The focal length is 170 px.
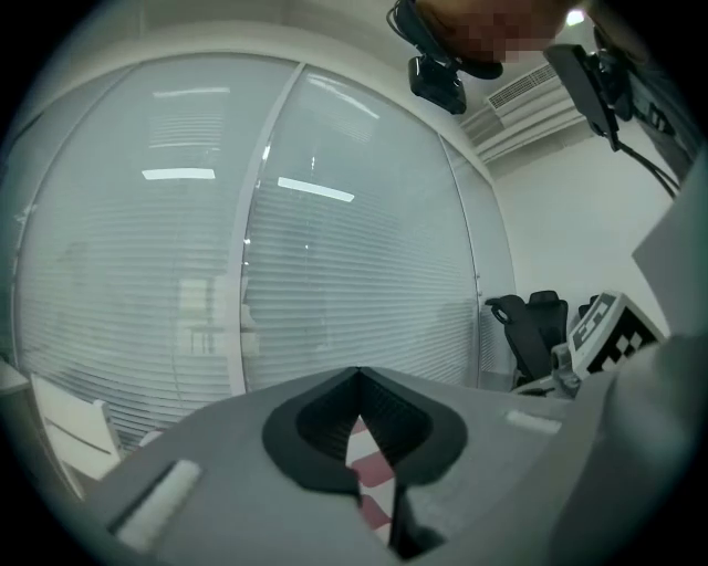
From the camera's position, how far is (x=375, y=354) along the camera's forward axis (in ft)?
1.509

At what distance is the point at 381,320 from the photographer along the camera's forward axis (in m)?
0.483

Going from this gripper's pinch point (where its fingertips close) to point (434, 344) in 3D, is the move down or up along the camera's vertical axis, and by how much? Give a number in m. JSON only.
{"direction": "down", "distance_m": 0.180}

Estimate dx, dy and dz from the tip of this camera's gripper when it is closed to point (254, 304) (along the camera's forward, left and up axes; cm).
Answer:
(22.5, 23.2, 0.7)

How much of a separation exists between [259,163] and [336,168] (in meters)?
0.238

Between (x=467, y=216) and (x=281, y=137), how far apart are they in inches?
40.45

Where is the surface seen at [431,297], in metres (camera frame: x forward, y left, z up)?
(0.603, -0.289, -0.055)

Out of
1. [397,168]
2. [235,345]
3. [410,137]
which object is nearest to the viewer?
[235,345]

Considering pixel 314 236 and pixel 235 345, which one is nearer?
pixel 235 345

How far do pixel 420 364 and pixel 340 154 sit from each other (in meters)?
0.796

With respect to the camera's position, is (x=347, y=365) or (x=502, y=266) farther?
(x=502, y=266)

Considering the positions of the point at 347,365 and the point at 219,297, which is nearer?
the point at 219,297

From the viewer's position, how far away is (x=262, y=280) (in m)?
0.349

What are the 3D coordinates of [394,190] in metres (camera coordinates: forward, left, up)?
(0.585, -0.147, 0.358)

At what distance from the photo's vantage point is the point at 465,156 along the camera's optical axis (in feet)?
3.736

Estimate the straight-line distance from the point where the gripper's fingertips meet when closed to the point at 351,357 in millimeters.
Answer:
347

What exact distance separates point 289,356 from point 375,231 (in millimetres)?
431

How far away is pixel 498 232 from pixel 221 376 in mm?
1915

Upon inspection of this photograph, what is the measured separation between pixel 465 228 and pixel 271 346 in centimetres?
104.9

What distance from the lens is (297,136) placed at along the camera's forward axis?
425 millimetres

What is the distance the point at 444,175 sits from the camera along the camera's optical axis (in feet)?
2.695

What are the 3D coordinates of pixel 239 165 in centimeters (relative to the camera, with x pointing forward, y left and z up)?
(33.6, 31.2, 31.7)

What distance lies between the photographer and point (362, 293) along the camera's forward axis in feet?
1.524

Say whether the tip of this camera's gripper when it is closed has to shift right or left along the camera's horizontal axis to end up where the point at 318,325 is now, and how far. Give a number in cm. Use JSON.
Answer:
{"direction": "left", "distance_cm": 10.2}

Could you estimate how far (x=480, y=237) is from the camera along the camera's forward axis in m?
0.924

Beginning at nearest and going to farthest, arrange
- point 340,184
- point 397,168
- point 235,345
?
point 235,345
point 340,184
point 397,168

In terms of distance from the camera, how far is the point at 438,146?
89.1 cm
